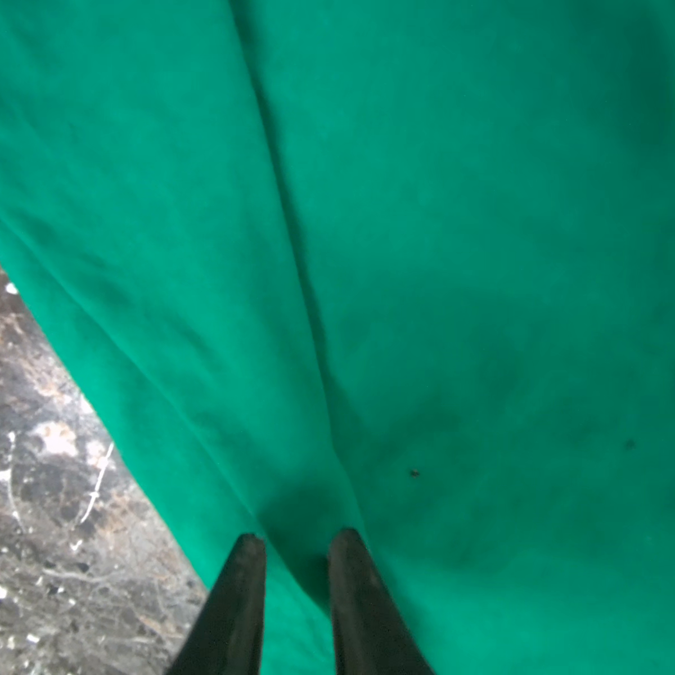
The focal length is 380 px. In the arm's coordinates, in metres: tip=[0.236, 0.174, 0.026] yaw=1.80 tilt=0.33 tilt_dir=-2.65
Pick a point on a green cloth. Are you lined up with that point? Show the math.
Green cloth: at (375, 240)
Spot straight below the gripper: (300, 538)
Offset right in the picture ≈ 0.017 m
Offset up in the picture ≈ 0.072 m
Picture right, in the arm's axes = (cos(yaw), sin(yaw)) = (cos(1.80), sin(1.80)) = (-0.227, 0.974)
Picture up, in the arm's axes = (-sin(yaw), cos(yaw)) = (-0.974, -0.227)
Move = offset right * picture right + offset up * picture up = 0.017 * (-0.227, 0.974) + 0.072 * (-0.974, -0.227) = (-0.074, 0.000) m
Target = tip + move = (0.236, 0.174) + (-0.074, 0.000) = (0.162, 0.174) m
Length of the move = sqrt((-0.074)^2 + 0.000^2) = 0.074 m
Lined up (within 0.02 m)? 0.074 >= 0.02, so no
